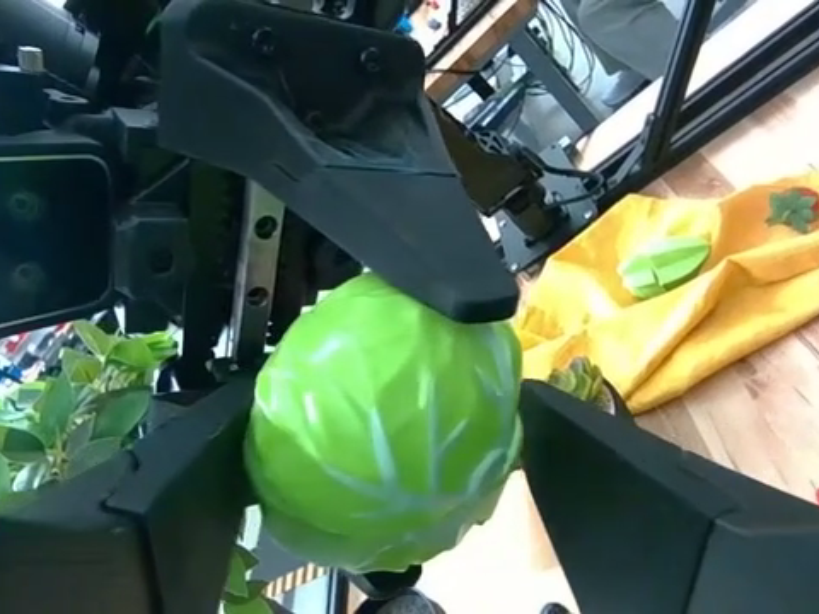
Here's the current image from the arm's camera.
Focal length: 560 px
Which way should the end effector shift to line up with the small spiky potted plant at column 579, row 381, left or right? right
How far must the fingertips go to be at the green toy cabbage at column 383, row 444? 31 millimeters
How far in front of the tool tip does the small spiky potted plant at column 579, row 381 sit along the gripper's axis, ignoring sideways offset? 309 millimeters
